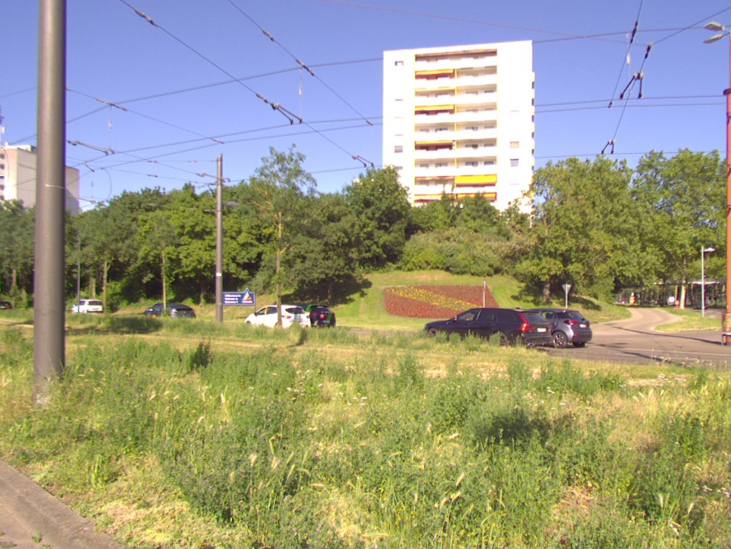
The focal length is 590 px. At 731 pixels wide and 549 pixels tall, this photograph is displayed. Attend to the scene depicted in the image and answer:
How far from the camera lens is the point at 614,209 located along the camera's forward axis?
70.0 m

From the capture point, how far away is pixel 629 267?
64.7m

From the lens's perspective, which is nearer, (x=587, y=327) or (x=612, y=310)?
(x=587, y=327)

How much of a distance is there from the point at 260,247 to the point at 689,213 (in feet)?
162

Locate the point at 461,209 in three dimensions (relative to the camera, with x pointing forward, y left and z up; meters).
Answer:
(64.40, -10.64, 6.90)

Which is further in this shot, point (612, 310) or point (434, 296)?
point (612, 310)

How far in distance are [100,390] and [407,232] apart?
56.3m

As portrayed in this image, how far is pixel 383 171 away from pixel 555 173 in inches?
604

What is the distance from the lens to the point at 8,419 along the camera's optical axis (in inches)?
256

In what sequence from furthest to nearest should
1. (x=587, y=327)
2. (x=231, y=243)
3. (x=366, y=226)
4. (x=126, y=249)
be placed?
(x=231, y=243) → (x=366, y=226) → (x=126, y=249) → (x=587, y=327)

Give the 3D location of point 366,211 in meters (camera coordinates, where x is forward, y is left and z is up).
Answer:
(52.73, -0.18, 5.42)

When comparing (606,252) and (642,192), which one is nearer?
(606,252)

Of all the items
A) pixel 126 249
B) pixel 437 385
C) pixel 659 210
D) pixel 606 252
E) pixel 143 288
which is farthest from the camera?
pixel 659 210

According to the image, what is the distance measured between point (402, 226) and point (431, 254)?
361 centimetres

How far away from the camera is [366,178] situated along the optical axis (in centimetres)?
5427

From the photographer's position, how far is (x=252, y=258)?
5610cm

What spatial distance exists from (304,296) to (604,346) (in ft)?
108

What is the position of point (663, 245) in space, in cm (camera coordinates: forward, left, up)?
(6914, -3640, 352)

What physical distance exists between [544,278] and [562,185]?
732 centimetres

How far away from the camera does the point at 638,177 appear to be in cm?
7173

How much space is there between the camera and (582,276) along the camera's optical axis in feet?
151

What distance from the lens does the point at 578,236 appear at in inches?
1774

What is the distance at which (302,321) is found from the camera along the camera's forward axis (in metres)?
27.7
